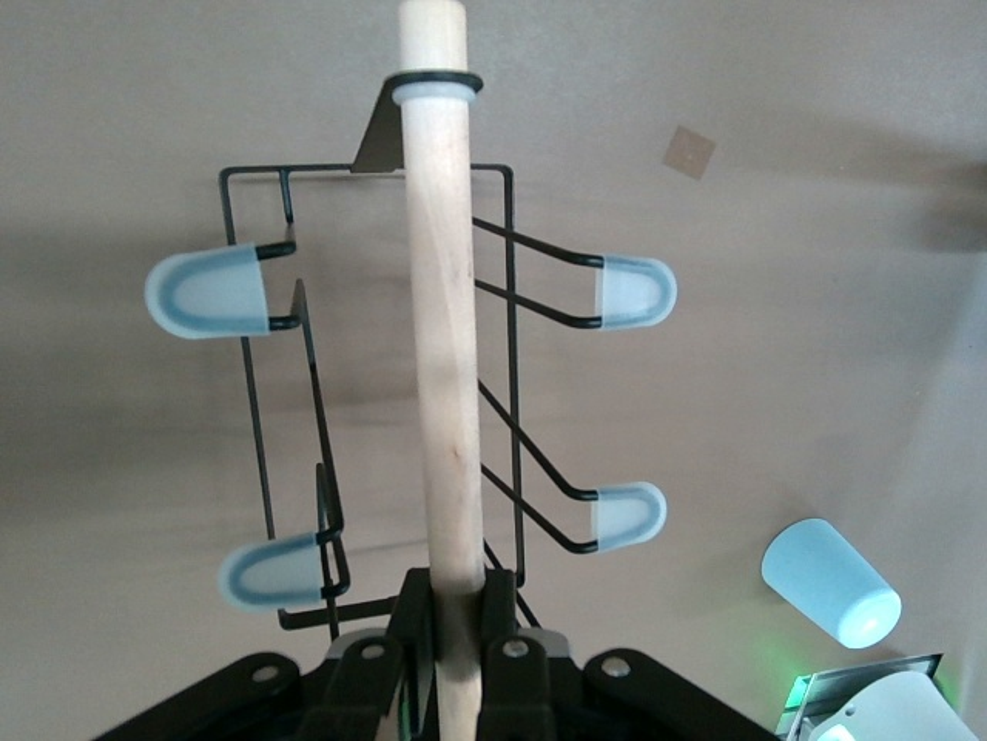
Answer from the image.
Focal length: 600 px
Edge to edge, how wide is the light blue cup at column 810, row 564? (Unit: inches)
2.5 in
